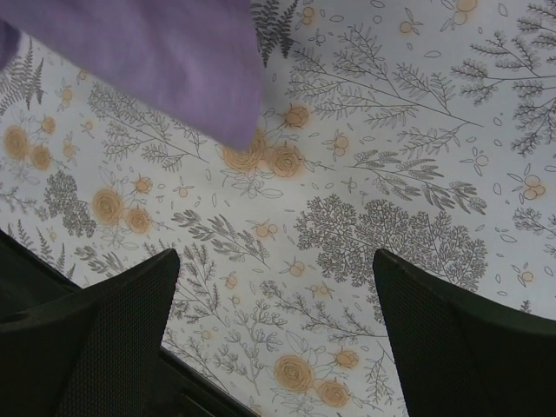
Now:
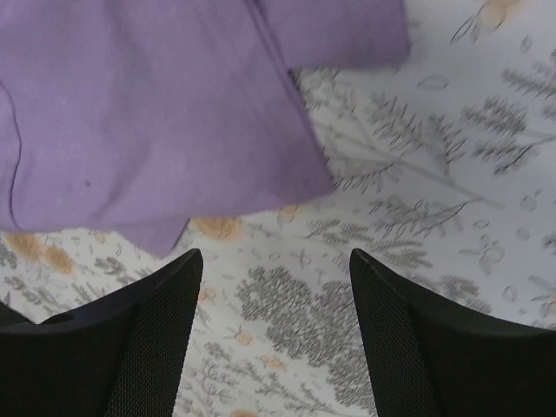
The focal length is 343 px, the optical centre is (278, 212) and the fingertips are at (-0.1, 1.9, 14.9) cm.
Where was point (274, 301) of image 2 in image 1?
[325, 227]
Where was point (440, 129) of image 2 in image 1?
[439, 81]
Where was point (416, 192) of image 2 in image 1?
[427, 123]
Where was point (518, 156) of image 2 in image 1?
[486, 92]
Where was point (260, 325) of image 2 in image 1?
[312, 252]
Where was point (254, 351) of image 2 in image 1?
[305, 280]
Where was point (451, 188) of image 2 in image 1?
[450, 117]
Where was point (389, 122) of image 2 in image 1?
[408, 79]
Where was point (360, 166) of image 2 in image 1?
[390, 110]
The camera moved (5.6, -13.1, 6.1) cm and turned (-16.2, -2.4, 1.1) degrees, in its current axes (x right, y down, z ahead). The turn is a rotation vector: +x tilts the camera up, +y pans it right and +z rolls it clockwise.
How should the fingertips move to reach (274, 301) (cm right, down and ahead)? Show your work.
Same point in image 1: (325, 227)
Lens distortion: small
With the camera's turn undone = (325, 227) rotated by (16.2, 2.4, -1.1) degrees = (341, 127)
Disparity in y = 127 − 301 = -174 px
Pixels from centre = 127 − 212 = -85 px
Depth = (focal length × move down − pixels from centre × move ahead) ÷ disparity = (343 × (-13.1) − (-85) × 6.1) ÷ (-174) = (-4493.3 − (-518.5)) ÷ (-174) = -3974.8 ÷ (-174) = 22.8 cm
Right of the camera = (x − centre x) × depth ÷ focal length = (274 − 278) × 22.8 ÷ 343 = -0.3 cm
Down from the camera = (y − centre y) × depth ÷ focal length = (301 − 212) × 22.8 ÷ 343 = 5.9 cm
From the fingertips = (right, down, depth) − fingertips = (-0.3, 5.9, 22.8) − (-0.1, 1.9, 14.9) = (-0.2, 4.0, 7.9) cm
Between the fingers? no
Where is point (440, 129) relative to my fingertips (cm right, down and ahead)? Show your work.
Same point in image 1: (439, 81)
Lens distortion: small
With the camera's turn undone = (439, 81) rotated by (16.2, 2.4, -1.1) degrees = (483, -57)
Disparity in y = -57 − 129 = -186 px
Pixels from centre = -57 − 212 = -269 px
Depth = (focal length × move down − pixels from centre × move ahead) ÷ disparity = (343 × (-13.1) − (-269) × 6.1) ÷ (-186) = (-4493.3 − (-1640.9)) ÷ (-186) = -2852.4 ÷ (-186) = 15.3 cm
Right of the camera = (x − centre x) × depth ÷ focal length = (440 − 278) × 15.3 ÷ 343 = 7.2 cm
Down from the camera = (y − centre y) × depth ÷ focal length = (129 − 212) × 15.3 ÷ 343 = -3.7 cm
From the fingertips = (right, down, depth) − fingertips = (7.2, -3.7, 15.3) − (-0.1, 1.9, 14.9) = (7.3, -5.6, 0.4) cm
Between the fingers? no
